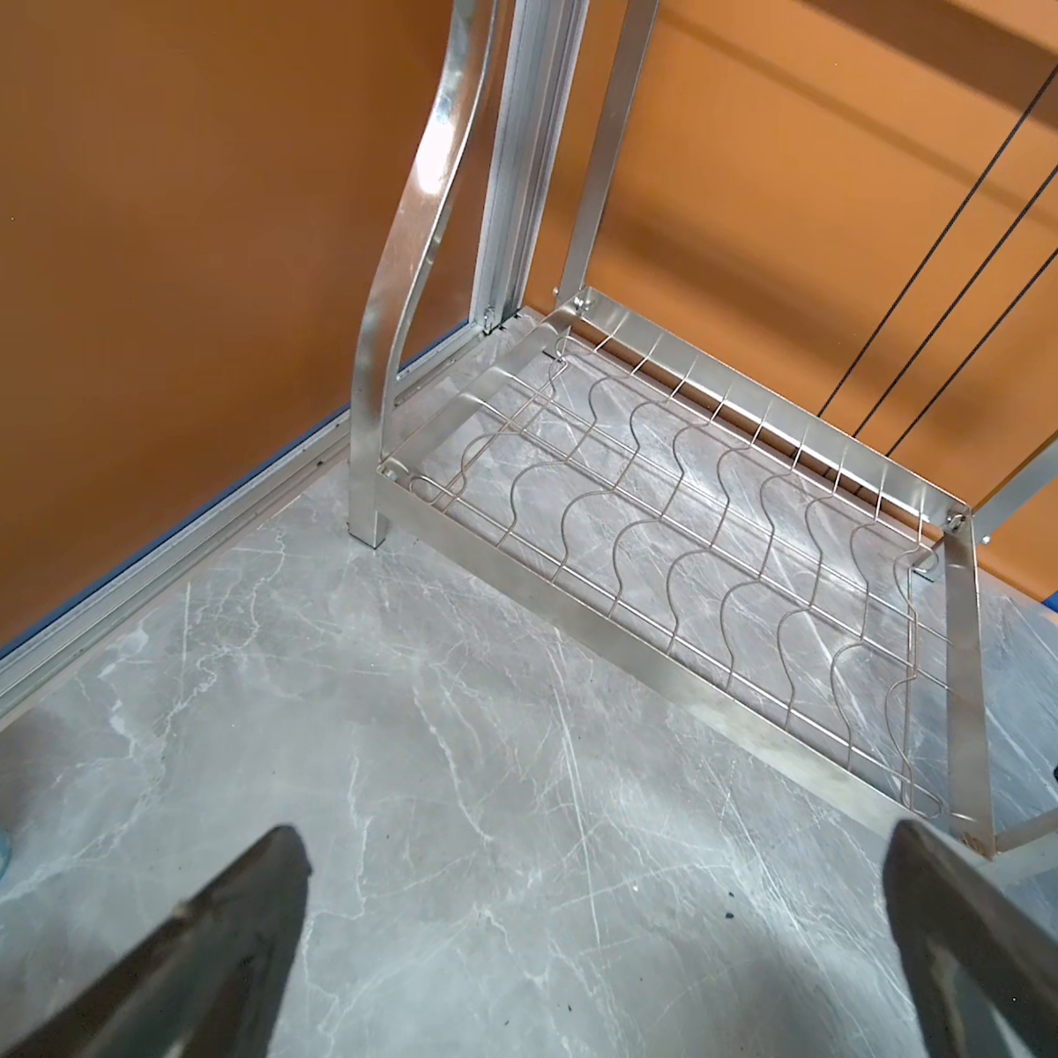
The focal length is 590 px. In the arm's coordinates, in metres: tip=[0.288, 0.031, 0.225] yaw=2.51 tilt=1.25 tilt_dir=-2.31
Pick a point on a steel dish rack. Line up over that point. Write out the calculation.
Steel dish rack: at (656, 501)
Spot straight below the gripper: (431, 1018)
Error right in the picture: about 0.116 m
Error up in the picture: about 0.309 m
Picture right, in the arm's axes = (cos(yaw), sin(yaw)) = (cos(2.51), sin(2.51)) = (-0.807, 0.590)
Picture up, in the arm's axes = (-sin(yaw), cos(yaw)) = (-0.590, -0.807)
Move = error right * picture right + error up * picture up = 0.116 * (-0.807, 0.590) + 0.309 * (-0.590, -0.807) = (-0.276, -0.181) m
Goal = tip + move = (0.288, 0.031) + (-0.276, -0.181) = (0.012, -0.150) m
Distance to move = sqrt((-0.276)^2 + (-0.181)^2) = 0.330 m
Lined up before the move (within 0.02 m)? 0.330 >= 0.02, so no
